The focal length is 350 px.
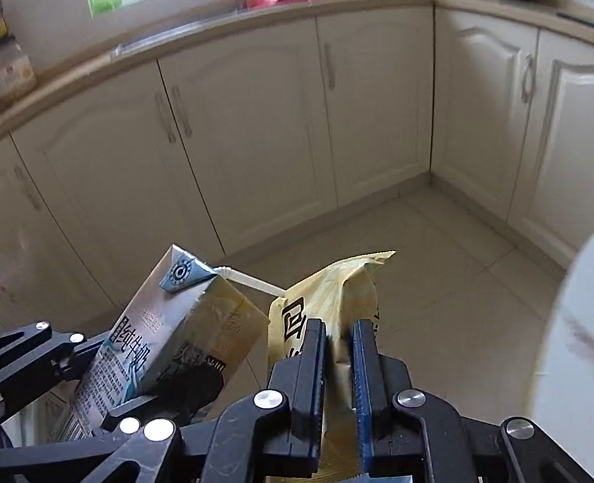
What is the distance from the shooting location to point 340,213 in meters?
1.291

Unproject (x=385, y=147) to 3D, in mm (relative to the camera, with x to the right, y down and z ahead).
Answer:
(307, -331, 1197)

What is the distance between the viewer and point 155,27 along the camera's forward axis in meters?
1.085

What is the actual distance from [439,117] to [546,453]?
129.7 centimetres

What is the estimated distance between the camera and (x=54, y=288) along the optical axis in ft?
3.050

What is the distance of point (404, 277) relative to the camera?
3.549 ft

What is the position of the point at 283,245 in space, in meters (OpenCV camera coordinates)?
(-0.047, 0.014, 1.260)

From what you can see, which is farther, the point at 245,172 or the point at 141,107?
the point at 245,172

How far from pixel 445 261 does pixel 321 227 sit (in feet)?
1.496

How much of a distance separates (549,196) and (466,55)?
50.2cm

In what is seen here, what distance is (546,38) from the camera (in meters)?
0.613

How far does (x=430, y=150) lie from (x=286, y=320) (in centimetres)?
132.8

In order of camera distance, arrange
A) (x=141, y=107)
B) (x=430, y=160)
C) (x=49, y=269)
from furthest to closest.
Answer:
(x=430, y=160) → (x=49, y=269) → (x=141, y=107)

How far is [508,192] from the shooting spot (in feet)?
3.283

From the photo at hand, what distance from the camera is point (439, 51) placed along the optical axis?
3.267 ft

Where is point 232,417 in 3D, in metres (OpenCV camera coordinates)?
(-0.015, 0.039, 0.072)

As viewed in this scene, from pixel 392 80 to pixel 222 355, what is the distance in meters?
1.107

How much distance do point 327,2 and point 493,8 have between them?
0.464m

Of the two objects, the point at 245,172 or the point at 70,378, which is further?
the point at 245,172

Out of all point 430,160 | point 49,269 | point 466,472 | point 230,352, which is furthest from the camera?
point 430,160

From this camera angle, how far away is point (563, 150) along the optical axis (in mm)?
727

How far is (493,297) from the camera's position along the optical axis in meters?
0.958
